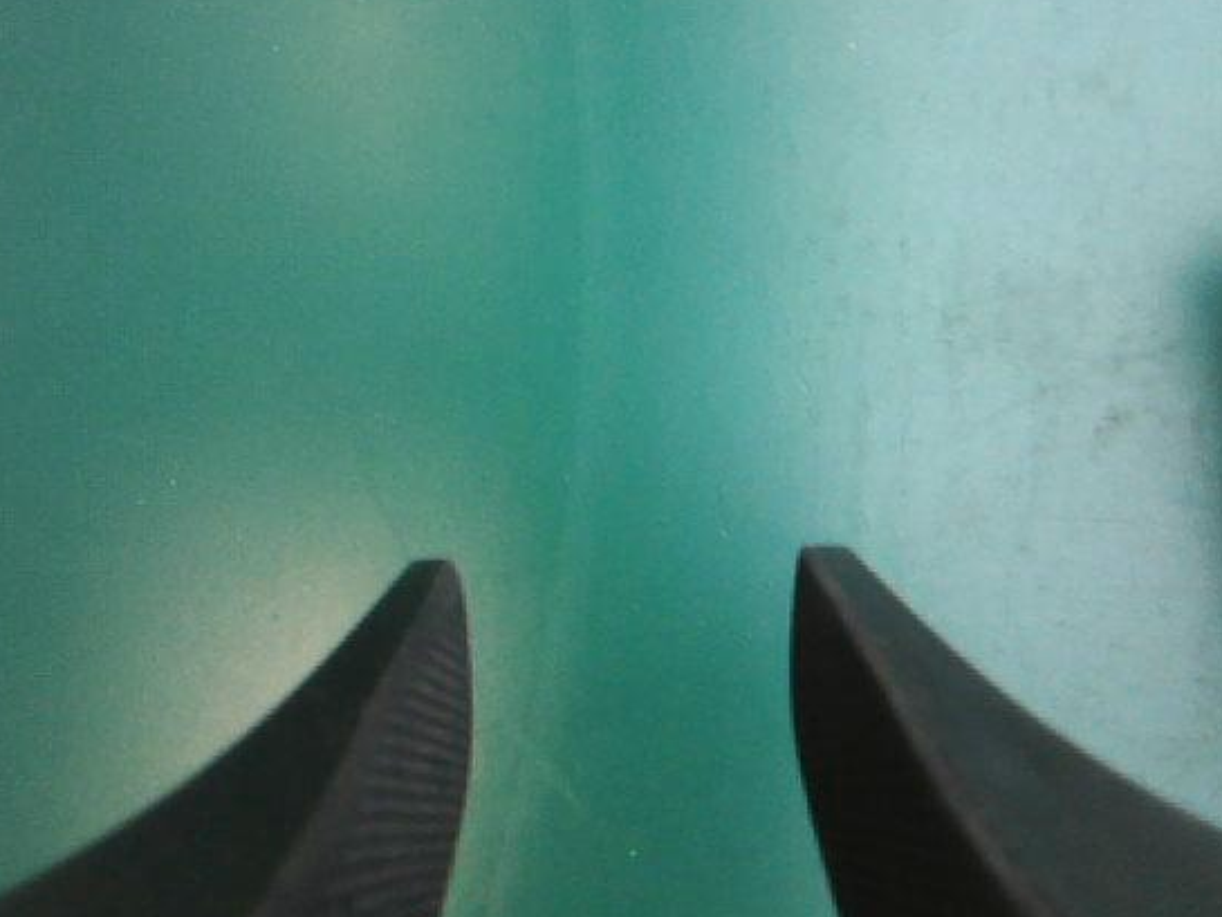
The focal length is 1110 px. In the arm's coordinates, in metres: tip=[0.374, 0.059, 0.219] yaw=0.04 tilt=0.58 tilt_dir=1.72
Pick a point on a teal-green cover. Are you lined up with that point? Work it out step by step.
Teal-green cover: pixel (584, 198)
Spot straight below the gripper: (676, 605)
Gap right in the image ≈ -0.020 m
Gap up in the image ≈ 0.103 m
Image right, in the arm's axes = (cos(yaw), sin(yaw)) = (cos(0.04), sin(0.04)) = (0.999, 0.040)
Image up, in the arm's axes = (-sin(yaw), cos(yaw)) = (-0.040, 0.999)
Move = gap right * image right + gap up * image up = -0.020 * (0.999, 0.040) + 0.103 * (-0.040, 0.999) = (-0.024, 0.102) m
New position = tip + move = (0.374, 0.059) + (-0.024, 0.102) = (0.350, 0.161) m
Length of the move = sqrt((-0.024)^2 + 0.102^2) = 0.105 m
Lined up (within 0.02 m)? 0.105 >= 0.02, so no
